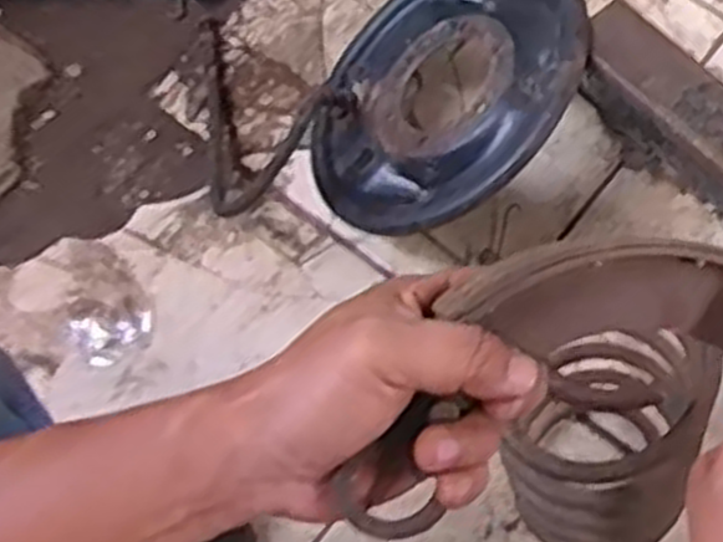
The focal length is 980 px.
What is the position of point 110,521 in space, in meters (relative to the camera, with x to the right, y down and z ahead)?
(-0.076, 0.081, 0.372)

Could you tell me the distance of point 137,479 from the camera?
37.2cm

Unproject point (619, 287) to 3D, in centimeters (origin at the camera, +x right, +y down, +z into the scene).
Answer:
(10.2, 0.7, 38.0)

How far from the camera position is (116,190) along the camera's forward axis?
38.23 inches

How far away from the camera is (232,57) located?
39.17 inches

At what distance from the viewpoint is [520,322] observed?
0.380m

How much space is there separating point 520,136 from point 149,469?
1.466 ft

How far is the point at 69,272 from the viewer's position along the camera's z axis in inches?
36.76

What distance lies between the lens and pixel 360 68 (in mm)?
908

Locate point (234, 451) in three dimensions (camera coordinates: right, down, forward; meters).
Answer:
(-0.038, 0.060, 0.370)

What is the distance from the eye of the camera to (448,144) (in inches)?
31.64

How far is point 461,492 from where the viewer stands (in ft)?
1.181

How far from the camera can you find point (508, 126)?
0.770 meters
